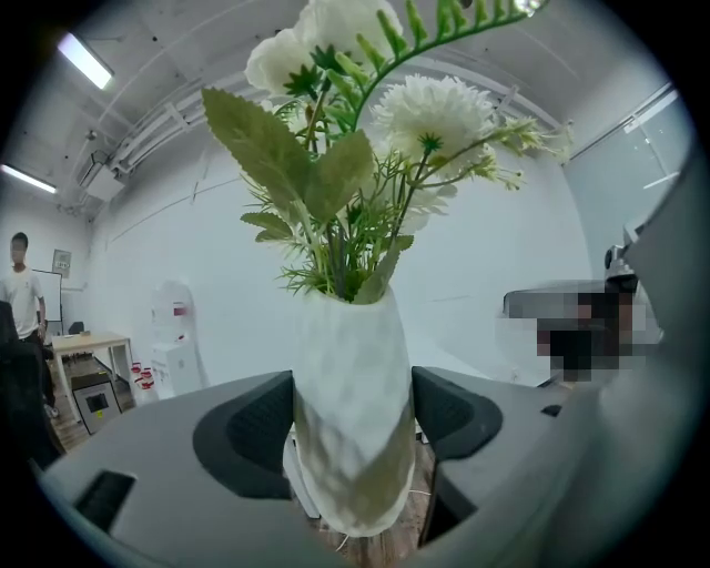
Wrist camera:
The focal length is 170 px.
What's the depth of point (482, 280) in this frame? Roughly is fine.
It's about 48 in away.
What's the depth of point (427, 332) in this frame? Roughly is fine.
It's about 46 in away.
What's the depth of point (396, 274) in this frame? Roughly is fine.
It's about 48 in away.
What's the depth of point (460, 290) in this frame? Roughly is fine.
It's about 48 in away.
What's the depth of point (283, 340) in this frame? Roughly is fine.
It's about 46 in away.
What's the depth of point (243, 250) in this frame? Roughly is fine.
It's about 49 in away.
